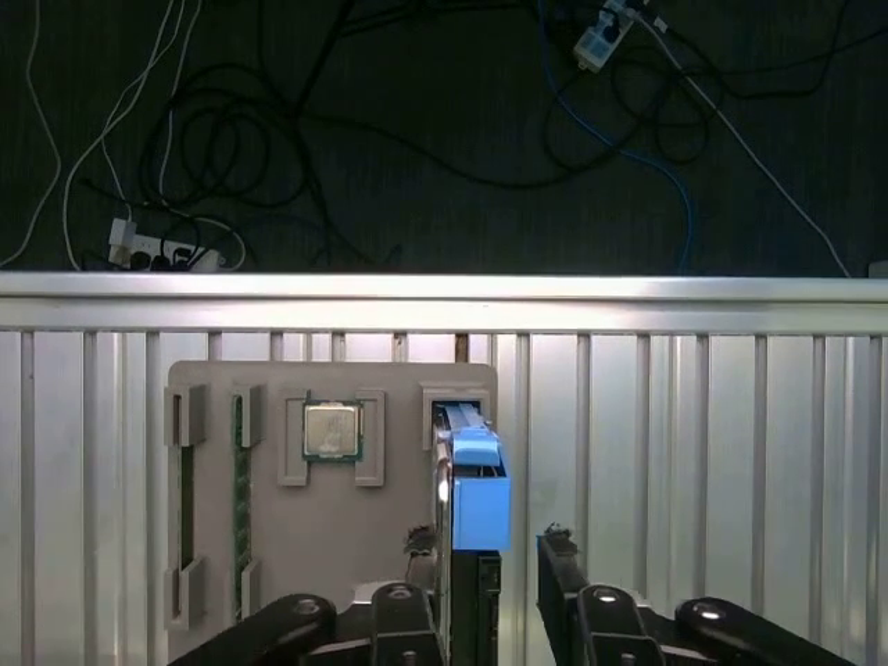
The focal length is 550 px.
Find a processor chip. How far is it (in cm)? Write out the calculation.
Location: (330, 422)
Endpoints: (332, 403), (332, 459)
Size in the image = 459 - 403 = 56 px
Real size ≈ 3.5 cm
Distance = focal length * real size / size in the image = 550 * 3.5 / 56 = 34.4 cm
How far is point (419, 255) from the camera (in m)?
1.161
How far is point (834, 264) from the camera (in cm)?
119.1
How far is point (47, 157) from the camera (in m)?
1.163
